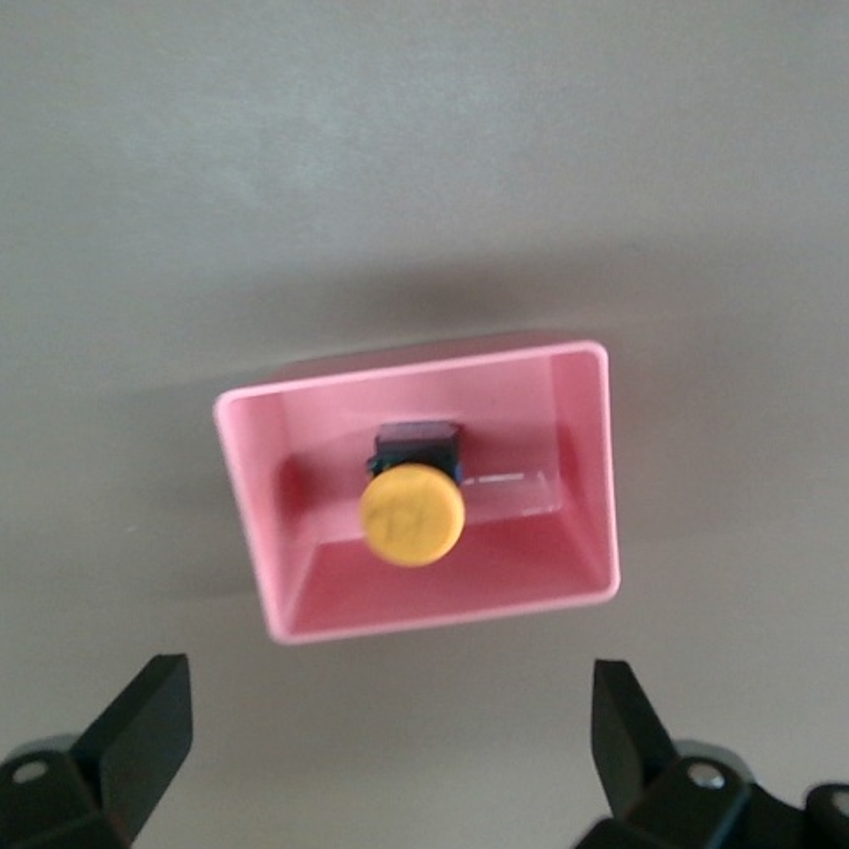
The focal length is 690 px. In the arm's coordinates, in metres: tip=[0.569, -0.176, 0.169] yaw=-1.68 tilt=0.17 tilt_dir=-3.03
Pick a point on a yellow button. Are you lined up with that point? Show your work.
Yellow button: at (413, 512)
Where the gripper would land: (401, 519)
Gap right in the image ≈ 0.004 m
Gap up in the image ≈ 0.002 m
Image right, in the arm's axes = (cos(yaw), sin(yaw)) = (cos(-1.68), sin(-1.68)) = (-0.109, -0.994)
Image up, in the arm's axes = (-sin(yaw), cos(yaw)) = (0.994, -0.109)
Move = gap right * image right + gap up * image up = 0.004 * (-0.109, -0.994) + 0.002 * (0.994, -0.109) = (0.002, -0.004) m
New position = tip + move = (0.569, -0.176) + (0.002, -0.004) = (0.571, -0.180) m
Distance to move = sqrt(0.002^2 + (-0.004)^2) = 0.004 m
Lined up (within 0.02 m)? 0.004 < 0.02, so yes
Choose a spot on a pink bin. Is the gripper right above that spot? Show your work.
Pink bin: at (527, 397)
Where the gripper would land: (401, 519)
Gap right in the image ≈ 0.060 m
Gap up in the image ≈ 0.026 m
Image right, in the arm's axes = (cos(yaw), sin(yaw)) = (cos(-1.68), sin(-1.68)) = (-0.109, -0.994)
Image up, in the arm's axes = (-sin(yaw), cos(yaw)) = (0.994, -0.109)
Move = gap right * image right + gap up * image up = 0.060 * (-0.109, -0.994) + 0.026 * (0.994, -0.109) = (0.019, -0.062) m
New position = tip + move = (0.569, -0.176) + (0.019, -0.062) = (0.588, -0.238) m
Distance to move = sqrt(0.019^2 + (-0.062)^2) = 0.065 m
Lined up (within 0.02 m)? 0.065 >= 0.02, so no
